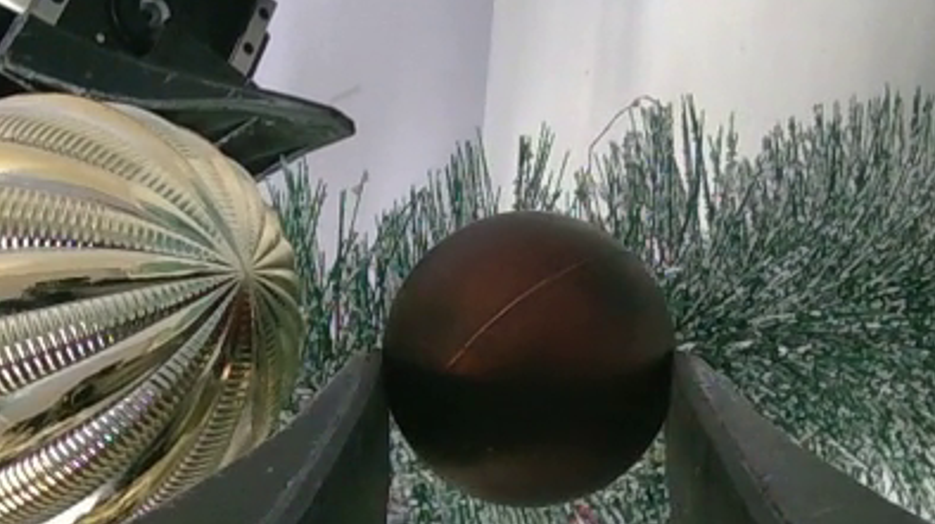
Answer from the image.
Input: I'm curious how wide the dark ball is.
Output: It measures about 44 millimeters.
